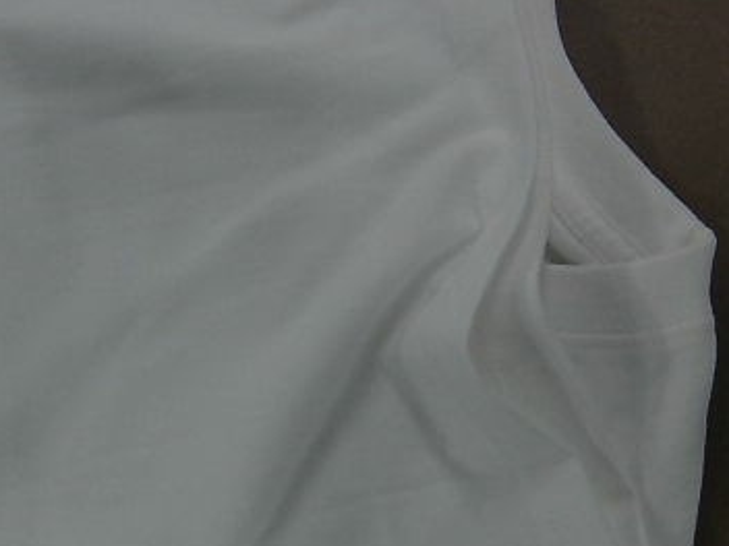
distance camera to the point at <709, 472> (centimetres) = 27.6
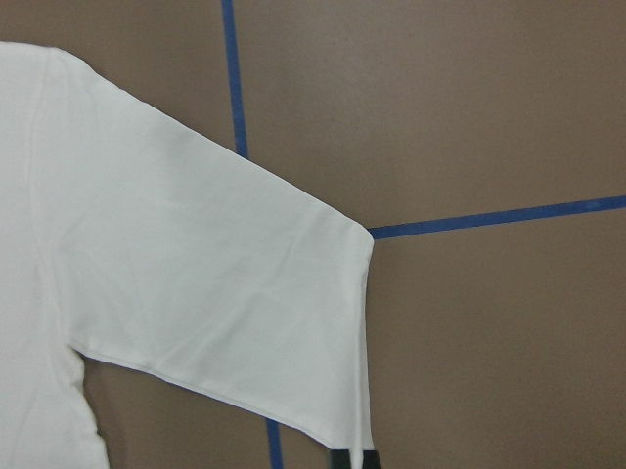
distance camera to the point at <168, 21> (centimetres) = 40.0
